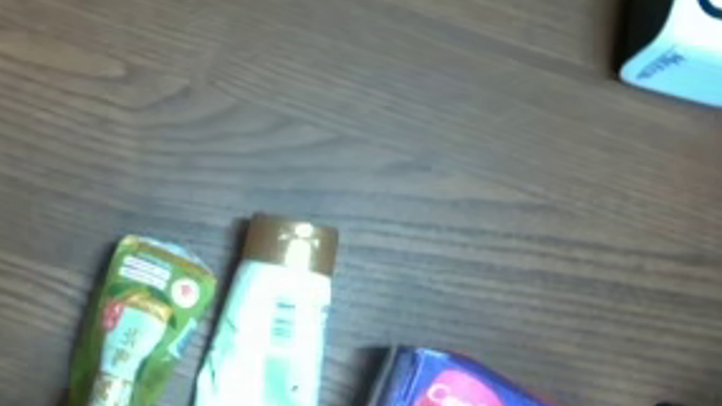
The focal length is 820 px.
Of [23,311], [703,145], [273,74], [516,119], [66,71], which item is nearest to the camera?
[23,311]

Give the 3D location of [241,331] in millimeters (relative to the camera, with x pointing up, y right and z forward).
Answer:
(-65, -61, 415)

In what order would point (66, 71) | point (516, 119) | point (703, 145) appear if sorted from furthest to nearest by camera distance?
point (703, 145), point (516, 119), point (66, 71)

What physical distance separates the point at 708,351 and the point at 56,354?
0.377m

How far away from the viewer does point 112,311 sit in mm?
382

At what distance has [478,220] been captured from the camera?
0.503 meters

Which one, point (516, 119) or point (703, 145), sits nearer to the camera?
point (516, 119)

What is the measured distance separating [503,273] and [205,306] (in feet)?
0.603

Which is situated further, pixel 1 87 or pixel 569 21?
pixel 569 21

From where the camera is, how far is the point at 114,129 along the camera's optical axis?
0.444 meters

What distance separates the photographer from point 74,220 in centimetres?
42.9

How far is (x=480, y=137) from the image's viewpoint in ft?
1.683

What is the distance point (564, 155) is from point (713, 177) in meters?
0.098

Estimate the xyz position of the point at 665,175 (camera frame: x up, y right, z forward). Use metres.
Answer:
(0.018, 0.181, 0.547)

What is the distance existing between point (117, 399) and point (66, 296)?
0.263ft

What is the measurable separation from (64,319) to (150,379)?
0.229 feet

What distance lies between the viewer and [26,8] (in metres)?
0.439

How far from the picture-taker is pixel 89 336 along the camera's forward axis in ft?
1.277

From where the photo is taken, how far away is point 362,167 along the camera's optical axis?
0.486 m

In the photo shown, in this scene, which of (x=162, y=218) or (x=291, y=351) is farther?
(x=162, y=218)

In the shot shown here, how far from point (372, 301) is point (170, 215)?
0.404 ft

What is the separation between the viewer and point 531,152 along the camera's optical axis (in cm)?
52.1

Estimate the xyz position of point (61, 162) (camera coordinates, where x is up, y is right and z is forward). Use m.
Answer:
(0.022, -0.164, 0.432)
